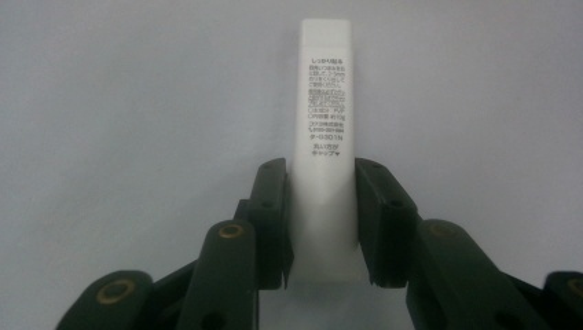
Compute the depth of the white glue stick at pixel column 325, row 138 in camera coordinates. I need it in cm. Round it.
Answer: Somewhere near 10 cm.
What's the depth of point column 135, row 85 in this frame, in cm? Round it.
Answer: Roughly 13 cm from the viewpoint.
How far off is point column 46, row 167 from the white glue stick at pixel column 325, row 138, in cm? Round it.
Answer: About 12 cm, straight-line.
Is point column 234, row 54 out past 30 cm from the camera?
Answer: No
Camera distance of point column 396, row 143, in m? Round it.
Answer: Approximately 0.13 m.
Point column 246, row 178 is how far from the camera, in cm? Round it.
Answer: I'd say 13 cm.
